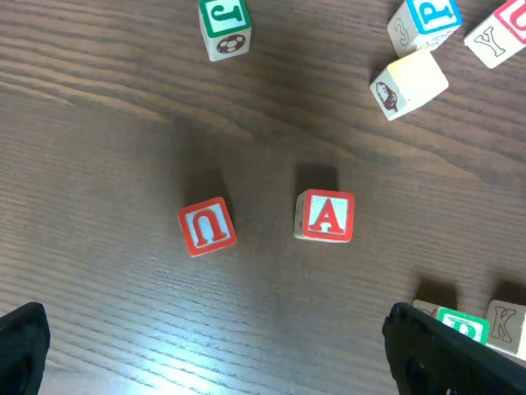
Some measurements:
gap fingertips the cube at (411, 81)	0.211 meters.
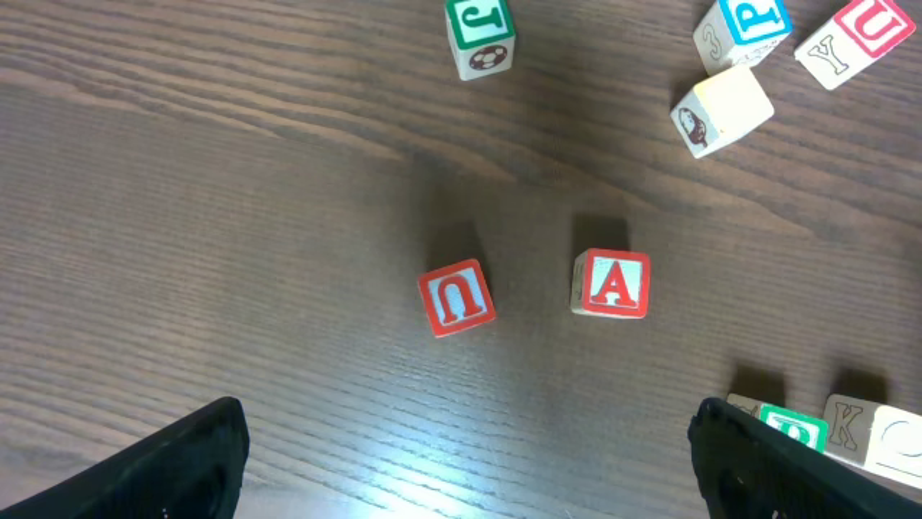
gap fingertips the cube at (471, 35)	0.202 meters.
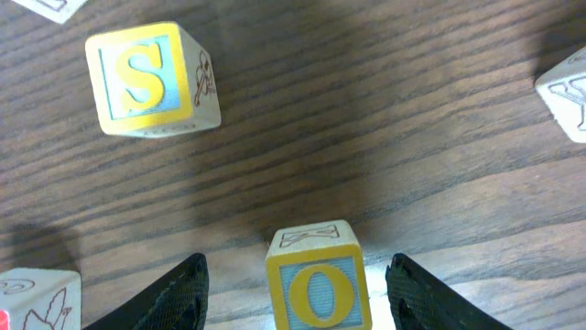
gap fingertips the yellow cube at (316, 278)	0.009 meters.
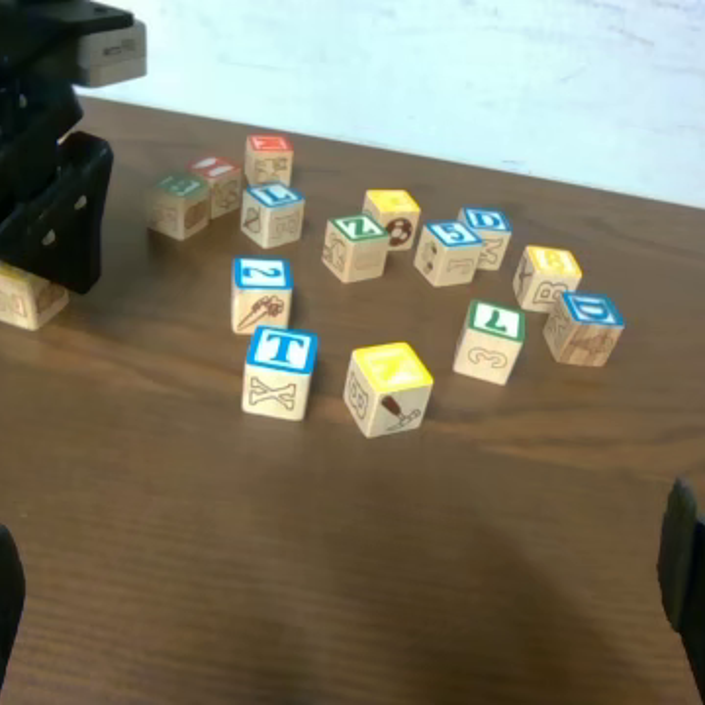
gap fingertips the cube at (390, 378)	0.192 meters.
